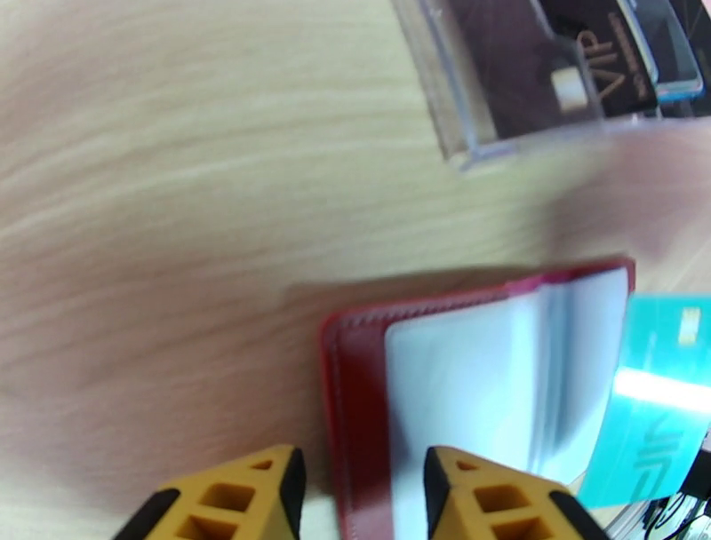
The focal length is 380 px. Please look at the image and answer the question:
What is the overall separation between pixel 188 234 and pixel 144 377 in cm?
3.8

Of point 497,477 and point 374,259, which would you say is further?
point 374,259

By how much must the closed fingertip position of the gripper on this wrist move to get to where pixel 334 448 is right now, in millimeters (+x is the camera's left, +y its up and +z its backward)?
(9, 2, -2)

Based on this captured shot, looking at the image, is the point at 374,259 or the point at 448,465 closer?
the point at 448,465

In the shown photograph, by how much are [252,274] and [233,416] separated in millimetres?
37

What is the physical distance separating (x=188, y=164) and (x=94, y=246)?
0.031 meters

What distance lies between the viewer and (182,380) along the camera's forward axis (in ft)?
0.272

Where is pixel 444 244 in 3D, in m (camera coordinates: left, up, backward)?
(-0.025, 0.009, -0.106)

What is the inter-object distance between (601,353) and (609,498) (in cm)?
6.5

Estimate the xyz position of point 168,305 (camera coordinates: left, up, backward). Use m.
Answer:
(0.045, -0.007, -0.081)

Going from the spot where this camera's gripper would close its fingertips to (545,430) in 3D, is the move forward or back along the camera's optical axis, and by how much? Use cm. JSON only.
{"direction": "forward", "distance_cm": 3.0}

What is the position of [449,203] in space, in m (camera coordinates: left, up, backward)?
(-0.027, 0.021, -0.106)

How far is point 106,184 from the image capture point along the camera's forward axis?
7.2cm

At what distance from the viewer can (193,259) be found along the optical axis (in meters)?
0.082

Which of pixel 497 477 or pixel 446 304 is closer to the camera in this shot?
pixel 497 477

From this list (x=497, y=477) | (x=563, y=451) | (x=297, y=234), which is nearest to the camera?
(x=497, y=477)

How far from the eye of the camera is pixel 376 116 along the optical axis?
0.315 ft

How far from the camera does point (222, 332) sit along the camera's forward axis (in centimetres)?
8.6

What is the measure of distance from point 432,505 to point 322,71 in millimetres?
117

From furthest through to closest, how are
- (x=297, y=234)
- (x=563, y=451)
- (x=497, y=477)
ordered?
(x=563, y=451), (x=297, y=234), (x=497, y=477)

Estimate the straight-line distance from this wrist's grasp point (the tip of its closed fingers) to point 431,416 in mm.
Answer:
22

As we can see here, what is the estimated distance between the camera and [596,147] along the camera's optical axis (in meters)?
0.134

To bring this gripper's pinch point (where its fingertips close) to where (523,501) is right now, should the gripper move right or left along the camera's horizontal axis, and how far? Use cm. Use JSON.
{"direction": "right", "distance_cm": 3.2}

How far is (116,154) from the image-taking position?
7.3 centimetres

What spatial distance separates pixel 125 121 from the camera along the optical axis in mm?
72

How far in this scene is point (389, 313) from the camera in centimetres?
9.3
